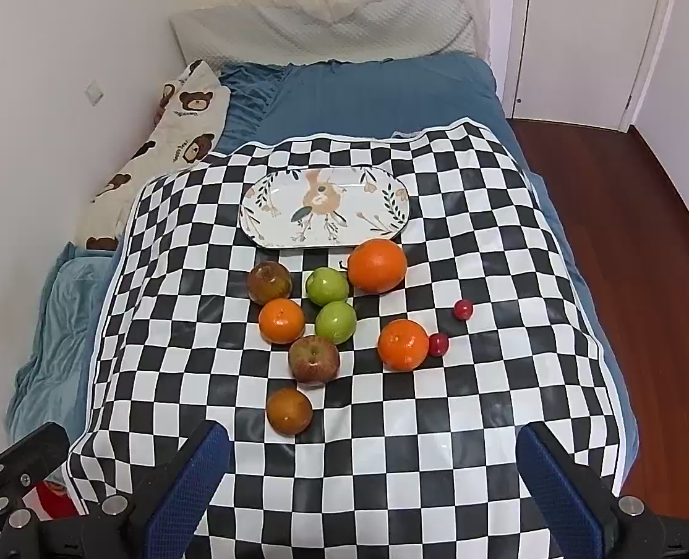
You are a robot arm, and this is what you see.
How far do you reckon the spot at pixel <484, 157> is from the spot at pixel <274, 312>?
(A) 436 mm (B) 651 mm
(A)
What distance is the spot at pixel <652, 118> from the camera at?
(A) 769 mm (B) 1532 mm (C) 6079 mm (D) 3052 mm
(B)
Along the viewing direction, how far away is the spot at pixel <274, 312>?
(A) 495 mm (B) 284 mm (C) 163 mm (D) 864 mm
(A)
